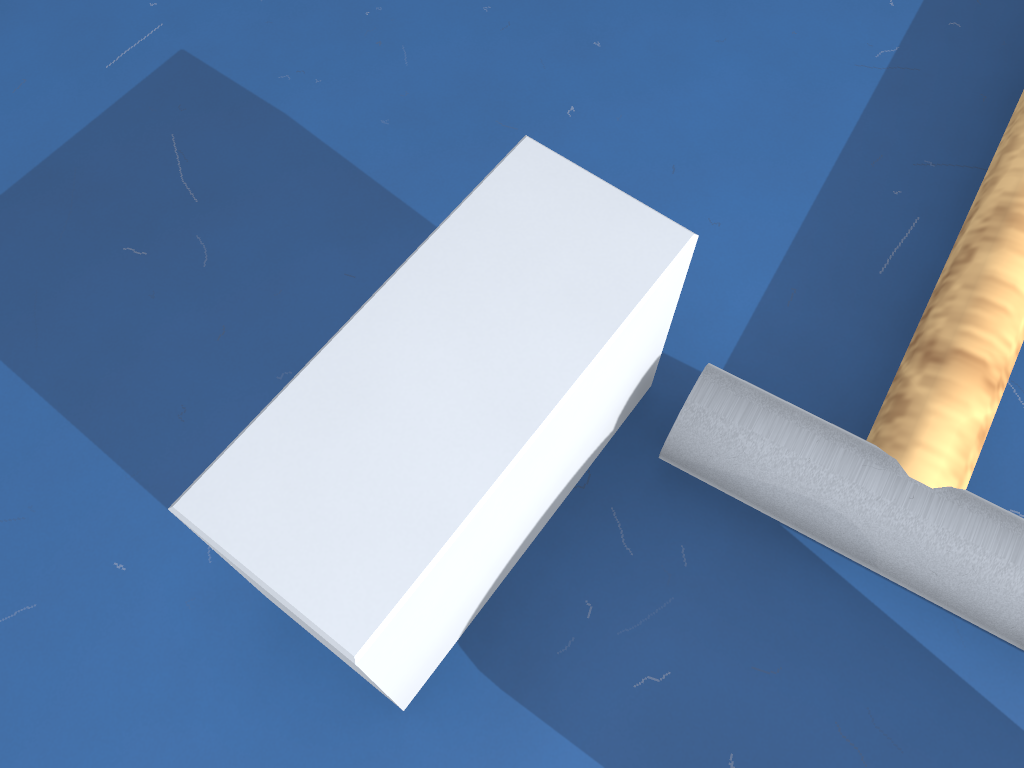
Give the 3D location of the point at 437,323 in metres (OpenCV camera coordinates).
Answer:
(-0.014, -0.011, 0.170)

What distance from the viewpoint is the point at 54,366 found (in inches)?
9.68

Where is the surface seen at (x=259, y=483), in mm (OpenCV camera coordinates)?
(-44, 17, 156)

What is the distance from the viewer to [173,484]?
9.09 inches

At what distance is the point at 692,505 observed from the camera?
0.228 m

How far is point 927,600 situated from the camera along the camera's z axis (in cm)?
21.8

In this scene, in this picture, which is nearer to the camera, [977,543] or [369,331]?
[369,331]

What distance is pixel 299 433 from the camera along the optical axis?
6.31 inches

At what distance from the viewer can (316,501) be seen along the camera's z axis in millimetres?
155

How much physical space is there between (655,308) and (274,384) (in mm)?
112

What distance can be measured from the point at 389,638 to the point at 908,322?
0.176 meters

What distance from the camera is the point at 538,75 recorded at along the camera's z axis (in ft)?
0.958

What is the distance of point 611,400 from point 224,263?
0.127m

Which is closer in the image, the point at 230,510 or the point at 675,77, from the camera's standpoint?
the point at 230,510

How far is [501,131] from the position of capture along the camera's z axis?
11.09 inches

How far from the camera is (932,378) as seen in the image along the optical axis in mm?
217

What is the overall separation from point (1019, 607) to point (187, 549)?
19.4cm

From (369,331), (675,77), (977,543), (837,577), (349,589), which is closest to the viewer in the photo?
(349,589)

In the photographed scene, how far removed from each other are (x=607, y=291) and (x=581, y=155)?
4.61 inches

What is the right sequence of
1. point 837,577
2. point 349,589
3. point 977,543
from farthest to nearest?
point 837,577
point 977,543
point 349,589

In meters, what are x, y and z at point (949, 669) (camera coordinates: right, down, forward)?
(0.103, 0.067, 0.211)

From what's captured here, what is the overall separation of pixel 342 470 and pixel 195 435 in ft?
0.316

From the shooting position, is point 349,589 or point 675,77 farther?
point 675,77
